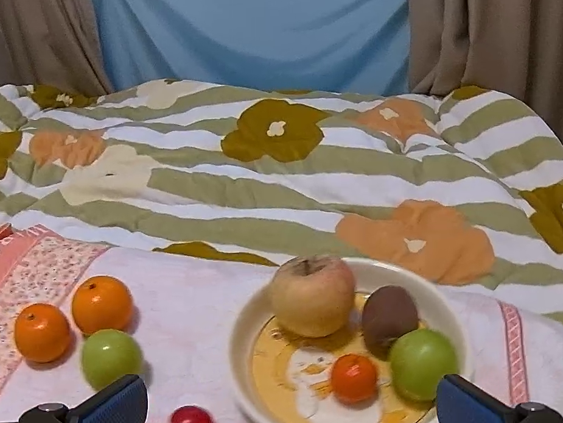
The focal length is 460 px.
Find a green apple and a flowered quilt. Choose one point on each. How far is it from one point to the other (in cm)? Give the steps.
Green apple: at (421, 357), depth ≈ 31.2 cm
Flowered quilt: at (462, 189), depth ≈ 83.0 cm
Gap in the image plane ≈ 33.0 cm
Depth gap = 83.0 - 31.2 = 51.8 cm
Straight-line distance = sqrt(gap in the image plane^2 + depth gap^2) = sqrt(33.0^2 + 51.8^2) = 61.4 cm
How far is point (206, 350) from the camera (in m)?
0.391
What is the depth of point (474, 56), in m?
1.046
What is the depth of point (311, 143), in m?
0.953
